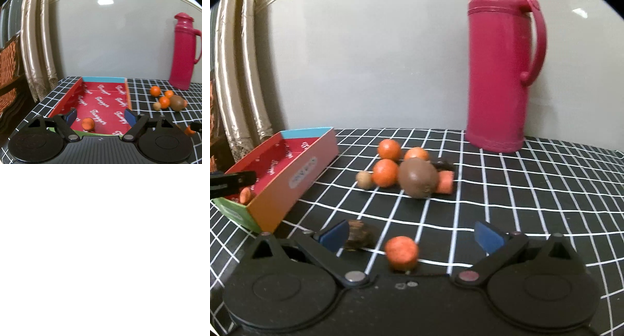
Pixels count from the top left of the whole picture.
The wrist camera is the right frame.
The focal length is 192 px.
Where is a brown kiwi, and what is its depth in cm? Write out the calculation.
Position in the image: (418, 177)
Opposite edges: (397, 172), (438, 184)
Span in the image = √((438 - 397)² + (184 - 172)²) = 43 px
Actual span ≈ 5.5 cm
Depth = focal length × actual span / span in the image = 192 × 5.5 / 43 = 24.6 cm
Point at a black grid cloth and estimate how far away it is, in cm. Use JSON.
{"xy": [533, 186], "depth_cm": 26.1}
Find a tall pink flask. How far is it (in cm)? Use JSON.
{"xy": [497, 77], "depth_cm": 28.2}
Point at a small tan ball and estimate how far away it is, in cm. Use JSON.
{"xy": [364, 179], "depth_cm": 26.9}
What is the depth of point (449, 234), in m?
0.207
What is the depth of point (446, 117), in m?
0.472
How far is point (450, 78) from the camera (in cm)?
41.5
